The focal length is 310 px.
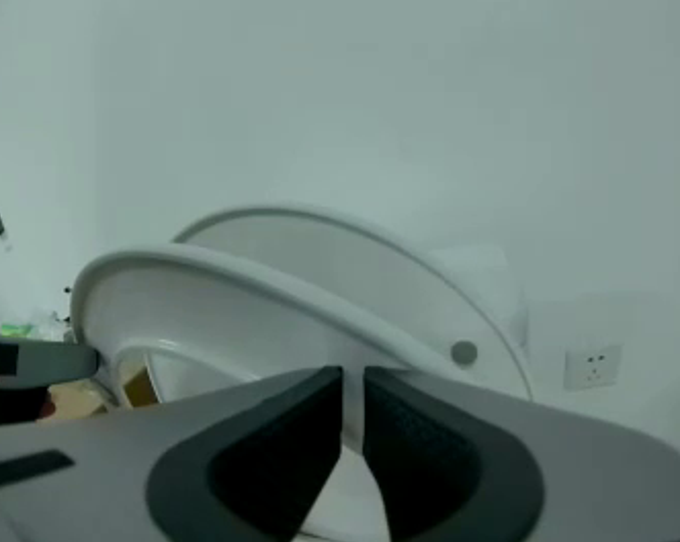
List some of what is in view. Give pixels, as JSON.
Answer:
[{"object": "seat", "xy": [203, 287]}]

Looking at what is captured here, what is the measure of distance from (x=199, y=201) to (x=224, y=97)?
17.4cm

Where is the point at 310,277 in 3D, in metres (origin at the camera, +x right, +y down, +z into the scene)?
(-0.018, 0.004, 0.184)

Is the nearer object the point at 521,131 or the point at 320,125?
the point at 521,131

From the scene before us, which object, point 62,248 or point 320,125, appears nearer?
point 320,125

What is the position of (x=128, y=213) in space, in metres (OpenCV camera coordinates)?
(-0.428, -0.101, 0.550)

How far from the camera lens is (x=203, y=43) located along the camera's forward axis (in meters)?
0.35

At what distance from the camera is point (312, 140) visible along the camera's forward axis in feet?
1.20

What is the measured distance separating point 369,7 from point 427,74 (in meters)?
0.10

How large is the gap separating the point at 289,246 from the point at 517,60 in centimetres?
30.6

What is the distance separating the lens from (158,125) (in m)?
0.43

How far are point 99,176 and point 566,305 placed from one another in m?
0.86

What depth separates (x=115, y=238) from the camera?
59.4 cm

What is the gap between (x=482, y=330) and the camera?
6.25 inches

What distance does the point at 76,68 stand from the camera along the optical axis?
44.1 centimetres

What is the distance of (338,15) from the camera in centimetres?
28.3

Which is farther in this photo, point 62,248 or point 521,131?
point 62,248

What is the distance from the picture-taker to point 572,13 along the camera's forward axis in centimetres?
20.4
